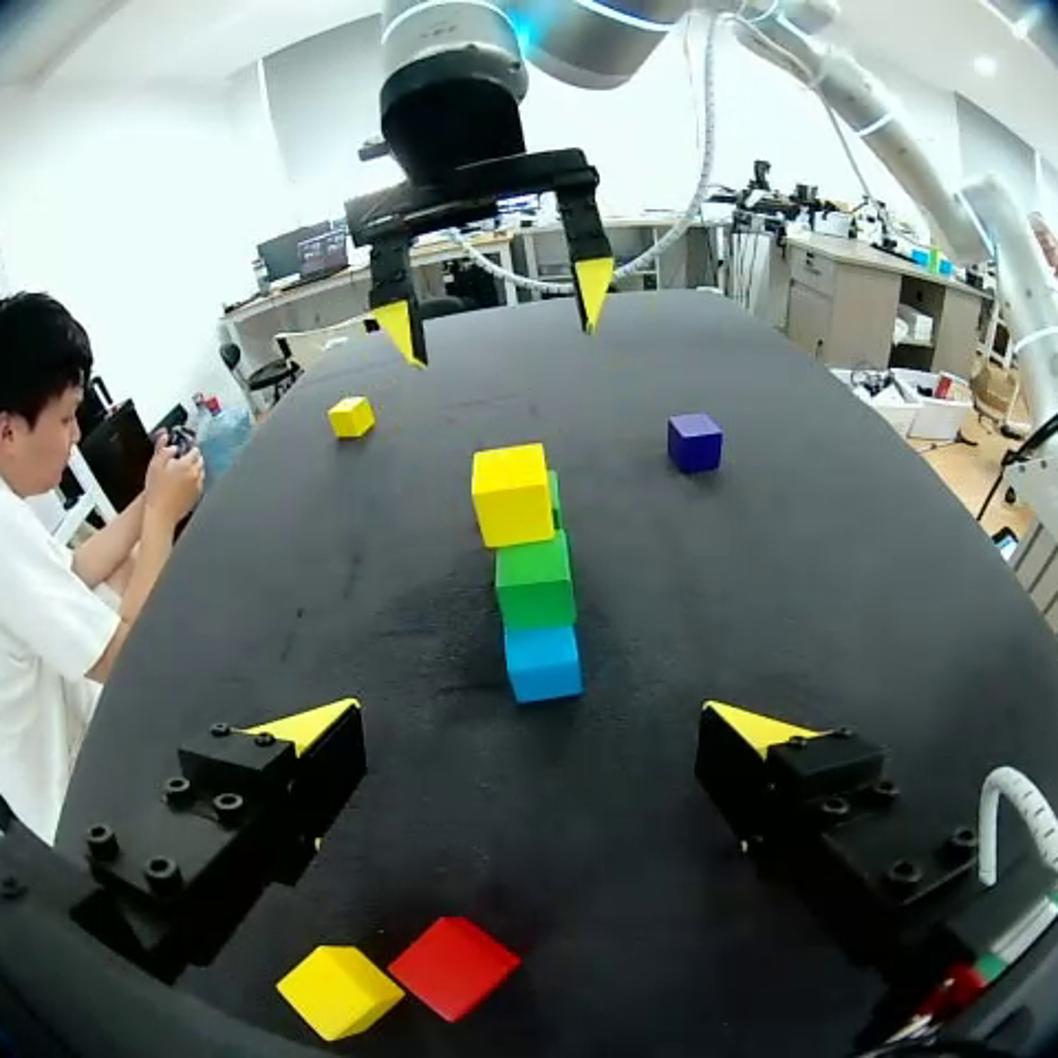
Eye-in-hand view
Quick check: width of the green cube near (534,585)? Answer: 3.0 centimeters
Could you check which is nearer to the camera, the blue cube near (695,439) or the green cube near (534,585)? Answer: The green cube
